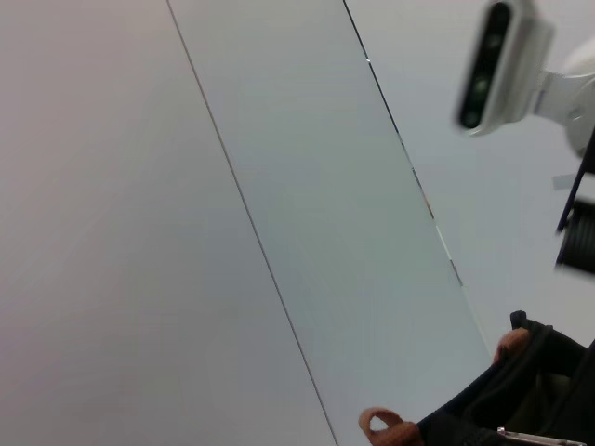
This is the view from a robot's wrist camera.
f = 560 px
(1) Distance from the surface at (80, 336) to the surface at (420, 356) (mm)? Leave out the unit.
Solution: 507
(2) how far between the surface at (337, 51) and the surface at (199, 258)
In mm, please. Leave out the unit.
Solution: 465
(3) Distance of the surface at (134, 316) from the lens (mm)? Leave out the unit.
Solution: 508
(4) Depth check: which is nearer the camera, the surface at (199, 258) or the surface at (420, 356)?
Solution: surface at (199, 258)
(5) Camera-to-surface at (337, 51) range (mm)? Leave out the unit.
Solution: 886
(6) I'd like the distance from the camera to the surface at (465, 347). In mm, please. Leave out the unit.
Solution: 911
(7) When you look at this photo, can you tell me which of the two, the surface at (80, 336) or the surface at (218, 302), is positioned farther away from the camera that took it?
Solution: surface at (218, 302)
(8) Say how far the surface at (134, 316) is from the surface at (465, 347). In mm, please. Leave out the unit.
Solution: 591
